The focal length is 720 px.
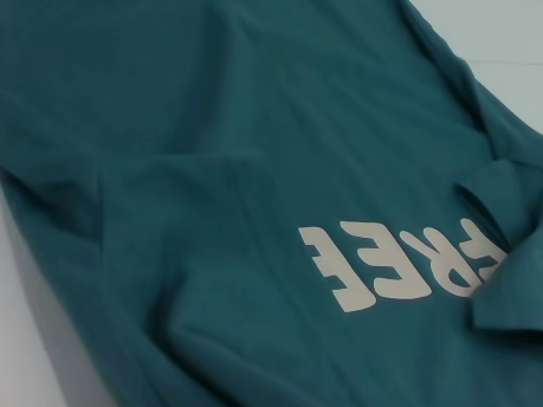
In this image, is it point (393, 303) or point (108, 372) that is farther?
point (393, 303)

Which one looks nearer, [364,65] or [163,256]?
[163,256]

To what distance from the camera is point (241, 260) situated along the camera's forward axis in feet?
1.042

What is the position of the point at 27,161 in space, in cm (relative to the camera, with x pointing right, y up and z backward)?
(-10.4, 1.8, -30.6)

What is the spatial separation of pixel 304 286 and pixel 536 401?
0.117 m

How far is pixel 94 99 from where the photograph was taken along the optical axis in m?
0.375

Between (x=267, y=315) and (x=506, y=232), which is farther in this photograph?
(x=506, y=232)

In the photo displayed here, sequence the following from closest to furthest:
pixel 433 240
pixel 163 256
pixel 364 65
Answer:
pixel 163 256
pixel 433 240
pixel 364 65

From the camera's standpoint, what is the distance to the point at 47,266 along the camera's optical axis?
0.278m

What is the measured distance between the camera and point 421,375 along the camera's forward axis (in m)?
0.319

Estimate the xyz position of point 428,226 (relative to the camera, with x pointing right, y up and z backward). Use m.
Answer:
(0.089, -0.013, -0.413)

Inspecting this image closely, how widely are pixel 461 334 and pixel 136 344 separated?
0.168 metres

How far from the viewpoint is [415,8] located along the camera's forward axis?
67.5cm

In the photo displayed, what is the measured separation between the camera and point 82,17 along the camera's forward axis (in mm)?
434

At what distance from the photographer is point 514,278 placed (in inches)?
14.59

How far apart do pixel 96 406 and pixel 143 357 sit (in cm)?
2.2

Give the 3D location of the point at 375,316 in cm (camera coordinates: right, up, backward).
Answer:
(4.8, -5.2, -33.5)

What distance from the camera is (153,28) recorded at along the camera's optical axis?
0.460 metres

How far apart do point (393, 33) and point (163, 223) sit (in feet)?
1.268

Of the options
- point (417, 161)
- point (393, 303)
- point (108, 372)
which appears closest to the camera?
point (108, 372)

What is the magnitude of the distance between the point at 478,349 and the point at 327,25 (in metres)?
0.319

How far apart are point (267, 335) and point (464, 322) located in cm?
11.9

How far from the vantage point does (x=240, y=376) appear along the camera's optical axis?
0.865ft
